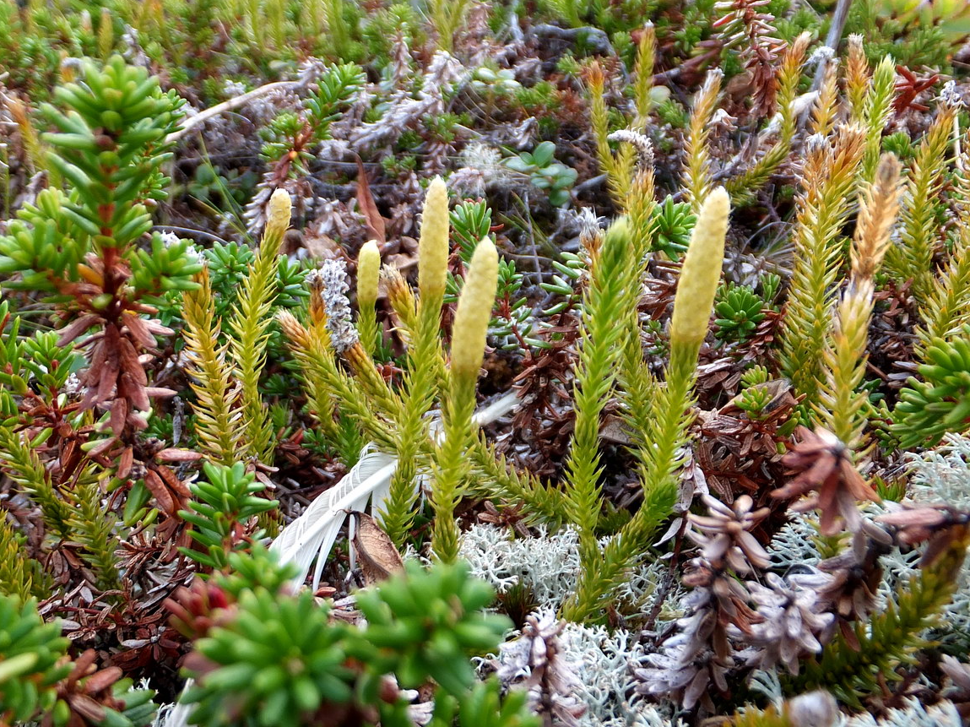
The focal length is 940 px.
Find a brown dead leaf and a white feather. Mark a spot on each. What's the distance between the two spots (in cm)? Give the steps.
Brown dead leaf: at (368, 203), depth ≈ 19.1 cm
White feather: at (328, 523), depth ≈ 12.6 cm
Difference in the image plane ≈ 5.4 cm
Depth difference = 19.1 − 12.6 = 6.5 cm
Distance = √(difference in the image plane² + depth difference²) = √(5.4² + 6.5²) = 8.5 cm
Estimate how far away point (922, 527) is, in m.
0.092
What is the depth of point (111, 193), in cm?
9.7
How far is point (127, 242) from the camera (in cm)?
10.1
